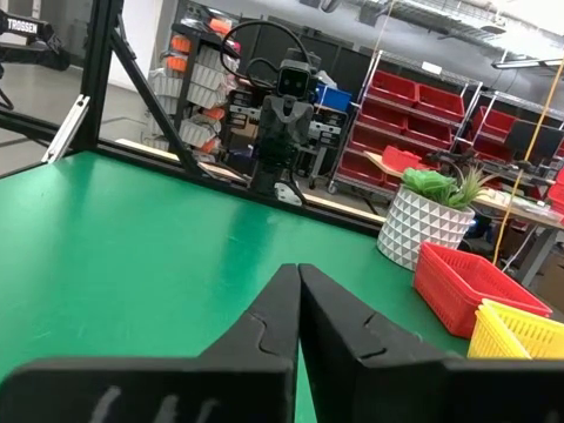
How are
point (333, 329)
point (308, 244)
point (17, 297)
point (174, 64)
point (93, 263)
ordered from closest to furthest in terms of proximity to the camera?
1. point (333, 329)
2. point (17, 297)
3. point (93, 263)
4. point (308, 244)
5. point (174, 64)

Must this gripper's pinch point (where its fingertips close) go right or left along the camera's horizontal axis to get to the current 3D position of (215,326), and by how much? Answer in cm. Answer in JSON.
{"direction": "left", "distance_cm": 6.7}

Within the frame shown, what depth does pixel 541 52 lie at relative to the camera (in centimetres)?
394.1

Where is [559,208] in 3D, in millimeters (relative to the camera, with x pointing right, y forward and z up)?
(1665, 2383, 17)

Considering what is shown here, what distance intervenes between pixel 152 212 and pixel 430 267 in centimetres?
40.6

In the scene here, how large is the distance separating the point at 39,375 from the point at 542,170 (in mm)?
3661

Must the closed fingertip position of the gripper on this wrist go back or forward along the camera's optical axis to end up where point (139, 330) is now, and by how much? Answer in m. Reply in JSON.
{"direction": "forward", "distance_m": 0.208}

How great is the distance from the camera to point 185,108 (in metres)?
2.479

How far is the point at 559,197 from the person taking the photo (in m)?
2.386

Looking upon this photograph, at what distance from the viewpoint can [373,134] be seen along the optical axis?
3.380m

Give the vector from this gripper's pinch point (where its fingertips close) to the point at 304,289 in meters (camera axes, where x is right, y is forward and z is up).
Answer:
(0.002, -0.022, 0.001)

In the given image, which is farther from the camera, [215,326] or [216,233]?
[216,233]

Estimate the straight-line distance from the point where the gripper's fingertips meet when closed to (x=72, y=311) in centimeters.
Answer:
27.9

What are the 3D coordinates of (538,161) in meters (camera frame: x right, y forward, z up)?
(1.966, 3.042, 0.383)

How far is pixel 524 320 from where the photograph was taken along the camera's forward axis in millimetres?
434

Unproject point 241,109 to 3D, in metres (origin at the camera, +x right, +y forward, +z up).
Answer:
(-0.062, 0.572, 0.153)

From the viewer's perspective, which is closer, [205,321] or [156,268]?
[205,321]

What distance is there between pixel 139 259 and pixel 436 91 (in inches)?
122.01

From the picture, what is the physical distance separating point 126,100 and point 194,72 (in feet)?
4.596

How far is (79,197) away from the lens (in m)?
0.509

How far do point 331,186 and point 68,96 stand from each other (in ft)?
8.191

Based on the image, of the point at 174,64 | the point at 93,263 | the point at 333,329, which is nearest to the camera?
the point at 333,329

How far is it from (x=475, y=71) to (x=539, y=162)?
1.504 meters

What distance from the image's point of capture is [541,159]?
3.034m

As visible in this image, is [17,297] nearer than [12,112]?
Yes

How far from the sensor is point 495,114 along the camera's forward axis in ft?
10.278

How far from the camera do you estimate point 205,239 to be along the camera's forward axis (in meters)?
0.519
